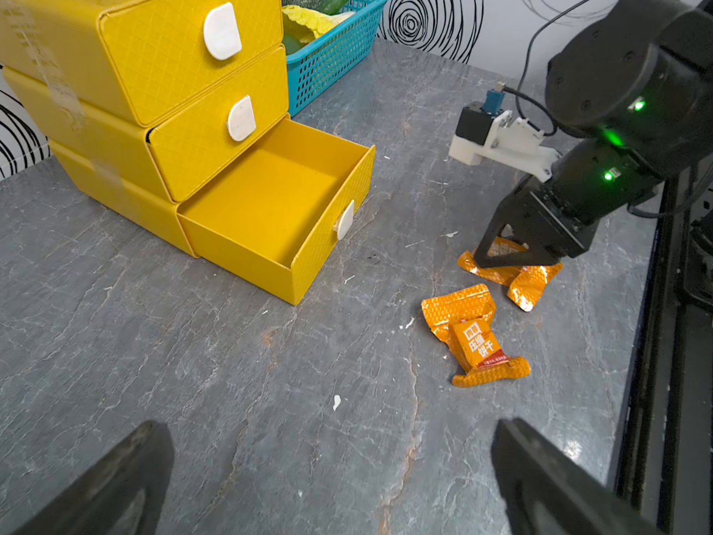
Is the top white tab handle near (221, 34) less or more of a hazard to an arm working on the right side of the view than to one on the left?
Less.
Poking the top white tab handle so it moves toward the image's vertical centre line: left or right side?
Left.
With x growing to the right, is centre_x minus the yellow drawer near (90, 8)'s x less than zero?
No.
